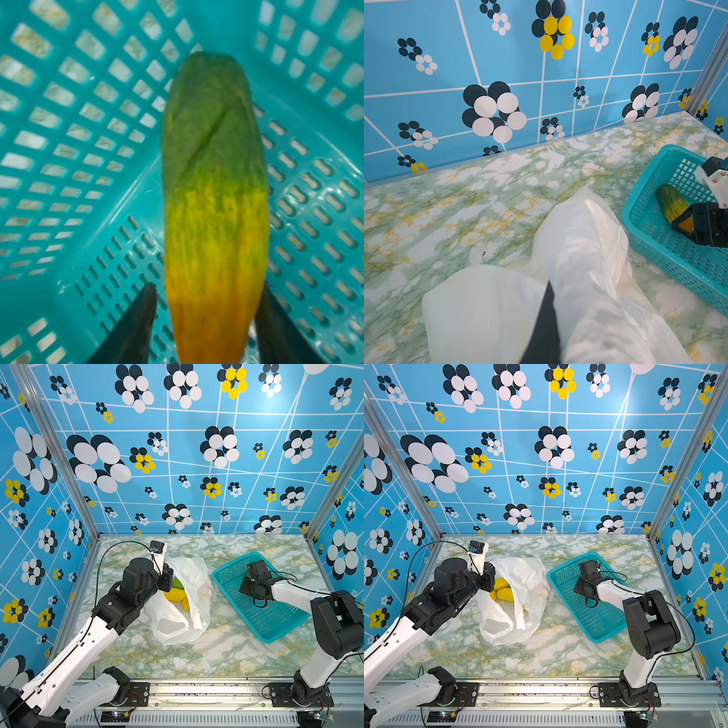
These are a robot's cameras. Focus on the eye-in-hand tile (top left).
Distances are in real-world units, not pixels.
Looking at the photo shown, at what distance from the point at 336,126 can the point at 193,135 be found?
0.075 m

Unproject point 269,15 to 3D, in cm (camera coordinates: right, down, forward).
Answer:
(3.5, -6.4, 7.7)

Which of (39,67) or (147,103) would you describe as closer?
(39,67)

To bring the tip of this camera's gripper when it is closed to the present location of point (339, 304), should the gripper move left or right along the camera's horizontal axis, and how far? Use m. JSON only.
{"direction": "right", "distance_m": 0.069}

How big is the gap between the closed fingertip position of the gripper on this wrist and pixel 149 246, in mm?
48

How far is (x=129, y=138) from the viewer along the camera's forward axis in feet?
0.369

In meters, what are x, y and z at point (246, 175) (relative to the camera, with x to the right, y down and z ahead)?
(0.022, -0.002, 0.067)

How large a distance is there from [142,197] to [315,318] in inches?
4.48

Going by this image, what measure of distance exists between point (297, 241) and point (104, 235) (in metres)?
0.119

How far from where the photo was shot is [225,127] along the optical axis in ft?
0.230

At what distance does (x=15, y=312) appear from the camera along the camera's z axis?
0.442ft

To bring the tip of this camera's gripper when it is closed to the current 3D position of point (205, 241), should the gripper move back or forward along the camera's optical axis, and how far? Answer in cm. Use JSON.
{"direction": "back", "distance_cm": 3.0}

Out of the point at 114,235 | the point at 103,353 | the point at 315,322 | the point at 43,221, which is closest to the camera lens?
the point at 103,353

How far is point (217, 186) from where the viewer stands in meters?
0.066

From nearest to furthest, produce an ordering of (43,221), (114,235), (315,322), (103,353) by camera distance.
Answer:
(103,353) → (315,322) → (43,221) → (114,235)

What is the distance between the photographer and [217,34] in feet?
0.300

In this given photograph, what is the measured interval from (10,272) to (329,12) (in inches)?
7.31

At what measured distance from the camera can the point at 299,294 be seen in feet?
0.334

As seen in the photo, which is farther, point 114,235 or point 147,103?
point 114,235

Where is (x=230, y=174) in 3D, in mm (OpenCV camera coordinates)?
(17, -2, 66)

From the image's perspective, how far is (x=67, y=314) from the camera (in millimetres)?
148

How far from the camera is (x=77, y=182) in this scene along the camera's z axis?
0.362 ft

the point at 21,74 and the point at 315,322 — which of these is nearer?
the point at 21,74

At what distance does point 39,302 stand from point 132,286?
62mm

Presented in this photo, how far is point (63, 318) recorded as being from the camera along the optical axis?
0.477 ft

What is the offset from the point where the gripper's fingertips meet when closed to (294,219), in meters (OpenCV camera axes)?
(0.050, -0.029, 0.007)
